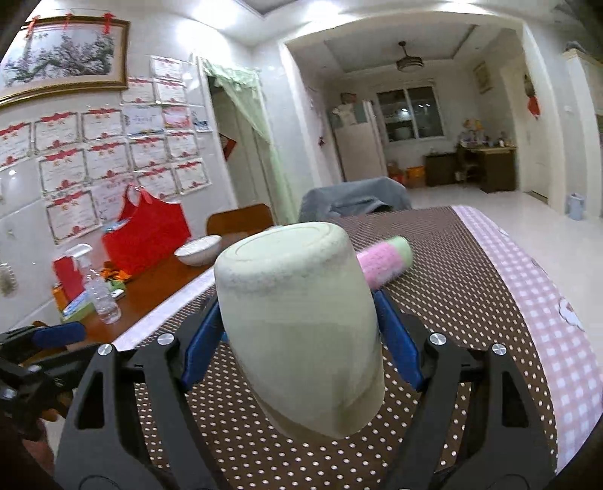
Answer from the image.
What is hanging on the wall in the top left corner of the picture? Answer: It is a framed picture of a tree.
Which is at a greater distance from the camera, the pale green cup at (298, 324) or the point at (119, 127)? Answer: The point at (119, 127).
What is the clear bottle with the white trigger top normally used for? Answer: Spraying liquid, such as cleaner
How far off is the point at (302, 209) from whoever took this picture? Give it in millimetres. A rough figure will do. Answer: 1107 mm or so.
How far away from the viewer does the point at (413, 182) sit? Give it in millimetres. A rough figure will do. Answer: Estimated at 4242 mm.
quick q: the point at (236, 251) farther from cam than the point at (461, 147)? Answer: No
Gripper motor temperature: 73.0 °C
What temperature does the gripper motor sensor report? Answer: The gripper motor temperature is 73.0 °C.
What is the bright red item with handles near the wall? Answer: A bag
